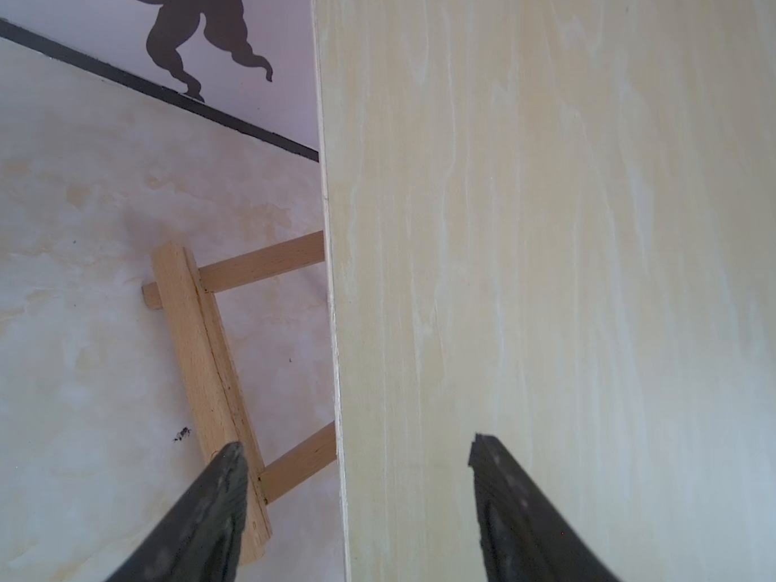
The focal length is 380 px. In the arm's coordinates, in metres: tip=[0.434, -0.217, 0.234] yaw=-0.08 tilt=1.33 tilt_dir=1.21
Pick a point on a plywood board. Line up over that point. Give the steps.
Plywood board: at (607, 103)
Going straight down, the gripper lands at: (58, 545)
Gap right in the image ≈ 0.064 m
Gap up in the image ≈ 0.135 m
Image right, in the arm's axes = (cos(yaw), sin(yaw)) = (cos(-0.08), sin(-0.08)) = (0.997, -0.080)
Image up, in the arm's axes = (-sin(yaw), cos(yaw)) = (0.080, 0.997)
Move = gap right × image right + gap up × image up = 0.064 × (0.997, -0.080) + 0.135 × (0.080, 0.997) = (0.075, 0.129) m
Goal = tip + move = (0.434, -0.217) + (0.075, 0.129) = (0.509, -0.088) m
Length of the move = √(0.075² + 0.129²) = 0.149 m
Lined up already (within 0.02 m)? 0.149 ≥ 0.02, so no
